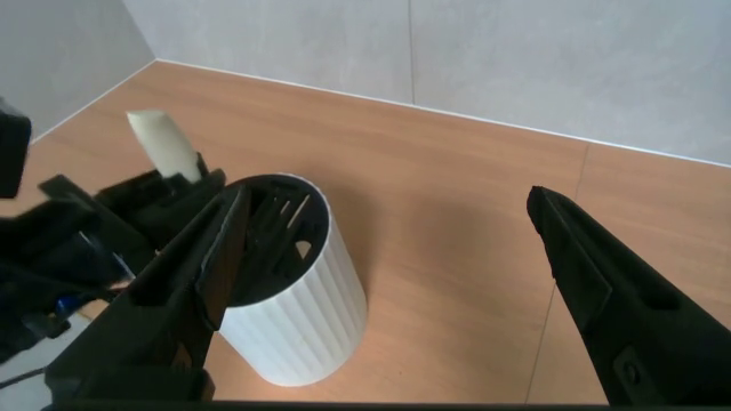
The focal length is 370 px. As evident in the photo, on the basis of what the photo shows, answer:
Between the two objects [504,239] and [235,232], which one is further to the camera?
[504,239]

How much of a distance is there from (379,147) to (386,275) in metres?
0.25

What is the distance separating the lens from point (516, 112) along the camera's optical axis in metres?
0.62

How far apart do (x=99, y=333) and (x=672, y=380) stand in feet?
0.33

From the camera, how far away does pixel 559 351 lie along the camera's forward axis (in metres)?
0.41

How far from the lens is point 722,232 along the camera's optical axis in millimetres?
468

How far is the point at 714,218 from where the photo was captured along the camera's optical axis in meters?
0.48

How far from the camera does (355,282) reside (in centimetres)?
39.2

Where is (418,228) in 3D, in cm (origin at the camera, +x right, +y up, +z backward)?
(8.0, -3.8, -53.4)

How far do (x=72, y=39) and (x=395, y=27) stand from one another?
2.509 feet

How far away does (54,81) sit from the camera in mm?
847

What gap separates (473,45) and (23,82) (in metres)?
0.93

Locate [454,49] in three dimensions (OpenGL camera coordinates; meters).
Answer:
(0.146, 0.244, -0.595)

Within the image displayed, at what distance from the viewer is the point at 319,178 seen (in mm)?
624

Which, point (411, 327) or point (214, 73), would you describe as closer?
point (411, 327)

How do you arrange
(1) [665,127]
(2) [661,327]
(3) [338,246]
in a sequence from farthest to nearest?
(1) [665,127]
(3) [338,246]
(2) [661,327]

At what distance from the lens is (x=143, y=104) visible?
2.870 ft

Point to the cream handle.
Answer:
(160, 144)
